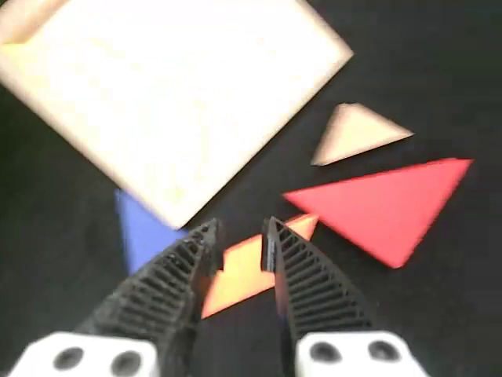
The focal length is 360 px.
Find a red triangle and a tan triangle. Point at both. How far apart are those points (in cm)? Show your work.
Red triangle: at (388, 206), depth ≈ 18.1 cm
Tan triangle: at (357, 132), depth ≈ 18.0 cm
Gap across the image ≈ 4.1 cm
Depth gap = 18.1 − 18.0 = 0.1 cm
Distance = √(gap across the image² + depth gap²) = √(4.1² + 0.1²) = 4.1 cm
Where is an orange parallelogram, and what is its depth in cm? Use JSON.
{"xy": [251, 275], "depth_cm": 17.2}
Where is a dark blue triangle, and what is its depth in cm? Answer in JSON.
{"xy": [142, 236], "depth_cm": 16.8}
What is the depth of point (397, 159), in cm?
19.1
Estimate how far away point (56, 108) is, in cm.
15.9
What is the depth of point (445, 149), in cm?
19.6
